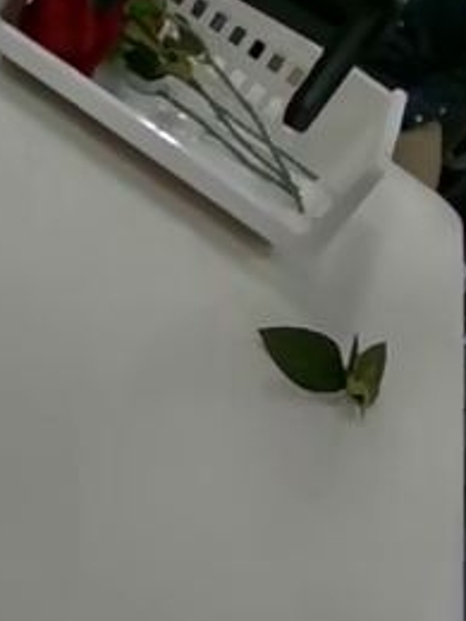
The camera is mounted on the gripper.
So how far away from us is the point at [400, 423] in this picture? In mm, please. Leave out the unit.
731
So how far away from us is the point at [347, 421] in this picture? In mm, please. Leave out the unit.
693
So how far away from us is the point at [309, 390] in this picture? In mm, please. Leave out the unit.
693
So how far away from us is the point at [321, 127] in this picture? In mm, please. Leave out the unit.
955
So how far away from us is the point at [75, 15] in this picture? In mm, please. Leave out the unit.
803
So how far away from us is the point at [407, 220] in this picture? In mm, please. Leave out the unit.
1055
